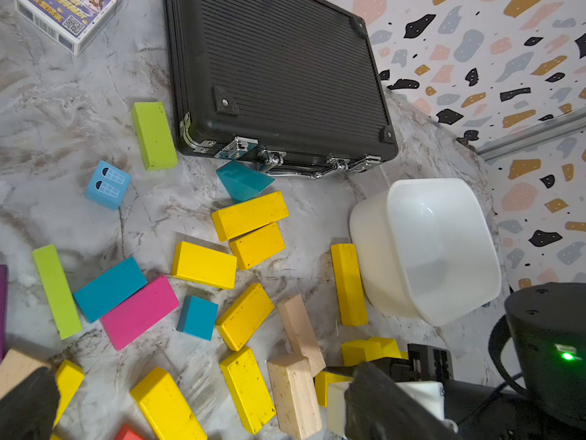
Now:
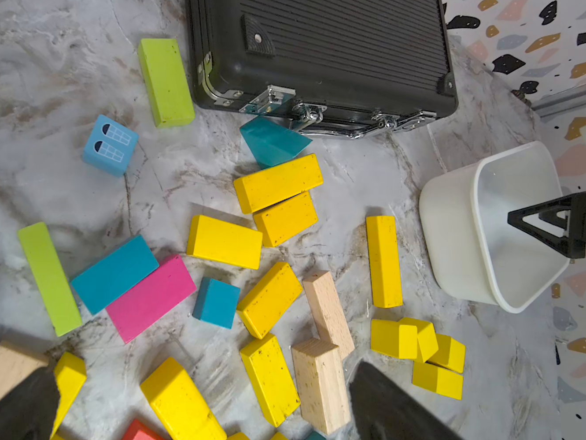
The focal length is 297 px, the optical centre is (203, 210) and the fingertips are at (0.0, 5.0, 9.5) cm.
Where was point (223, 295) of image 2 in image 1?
[203, 310]
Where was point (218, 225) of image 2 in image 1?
[198, 250]
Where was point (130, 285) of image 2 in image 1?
[123, 299]
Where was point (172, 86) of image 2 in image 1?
[159, 137]
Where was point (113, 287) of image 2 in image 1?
[108, 300]
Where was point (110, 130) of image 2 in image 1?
[108, 172]
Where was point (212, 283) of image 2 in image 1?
[193, 299]
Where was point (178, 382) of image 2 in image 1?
[163, 384]
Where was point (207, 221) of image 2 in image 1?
[189, 246]
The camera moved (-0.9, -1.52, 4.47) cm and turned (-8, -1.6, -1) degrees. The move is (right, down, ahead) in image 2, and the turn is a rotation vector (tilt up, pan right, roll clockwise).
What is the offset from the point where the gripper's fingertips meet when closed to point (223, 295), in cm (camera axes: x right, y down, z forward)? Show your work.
Match in image 1: (203, 310)
Lens distortion: small, but non-square pixels can throw off triangulation
Depth by eye ≈ 22.8 cm
Right of the camera ≈ 1.5 cm
Down from the camera ≈ 6.1 cm
Offset = (right, down, depth) − fingertips = (1.5, 6.1, 22.8) − (0.0, 5.0, 9.5) = (1.5, 1.1, 13.3) cm
Between the fingers? no
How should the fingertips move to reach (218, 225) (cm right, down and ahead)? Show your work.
Match in image 1: (198, 250)
Lens distortion: small, but non-square pixels can throw off triangulation
Depth by eye ≈ 23.2 cm
Right of the camera = (x − centre x) × depth / focal length = (218 − 203) × 23.2 / 297 = 1.2 cm
Down from the camera = (y − centre y) × depth / focal length = (225 − 210) × 23.2 / 297 = 1.2 cm
Offset = (right, down, depth) − fingertips = (1.2, 1.2, 23.2) − (0.0, 5.0, 9.5) = (1.2, -3.8, 13.7) cm
Between the fingers? no
